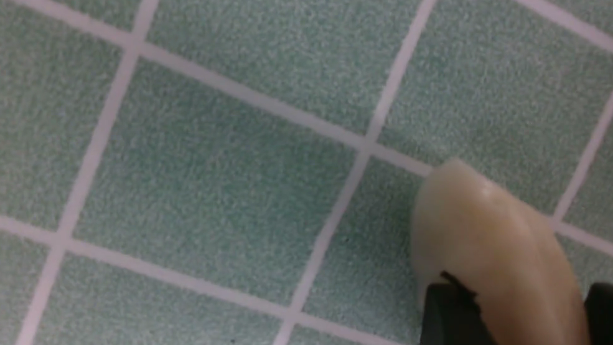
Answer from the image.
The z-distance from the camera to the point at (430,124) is 4.7 in.
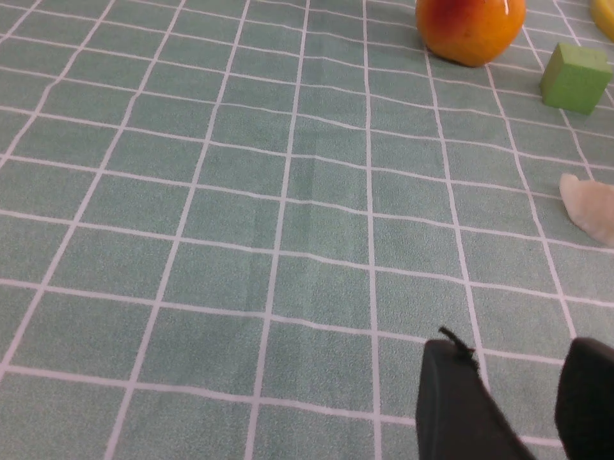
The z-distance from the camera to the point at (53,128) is 12.4 in.
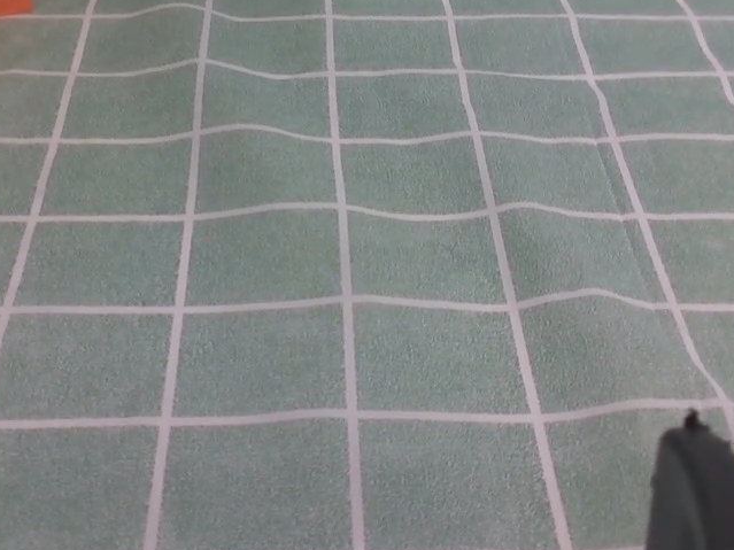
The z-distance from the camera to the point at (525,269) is 12.2 in.
